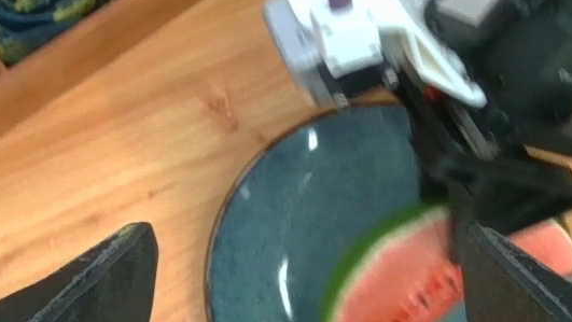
Along the viewing direction, how far away is point (372, 50)?
23.5cm
how far away is the slice at (387, 289) from the camera in this shot
35.5cm
What distance separates the plate at (293, 296) from the camera?
40.8cm
Is the distance from the camera to point (270, 125) smaller than the distance from the camera to point (437, 213)?
nope
Please tell me whether point (401, 276) or point (177, 159) is farther from the camera.
point (177, 159)
